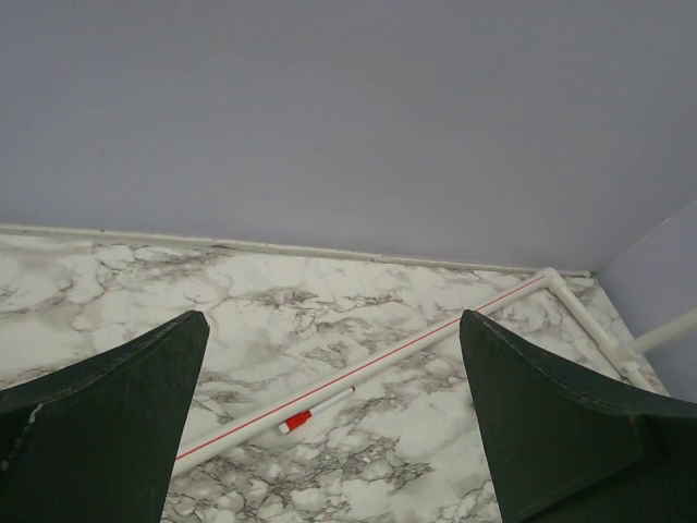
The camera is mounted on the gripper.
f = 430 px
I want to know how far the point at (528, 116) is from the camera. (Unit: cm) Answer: ~54.3 cm
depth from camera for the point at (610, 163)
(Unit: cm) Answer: ~65.3 cm
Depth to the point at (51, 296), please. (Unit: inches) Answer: ~19.1 in
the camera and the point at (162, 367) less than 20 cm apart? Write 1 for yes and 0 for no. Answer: 1
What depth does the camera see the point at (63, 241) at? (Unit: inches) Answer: ~21.0 in
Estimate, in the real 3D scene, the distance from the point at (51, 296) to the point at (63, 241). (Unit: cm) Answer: ~8.3 cm
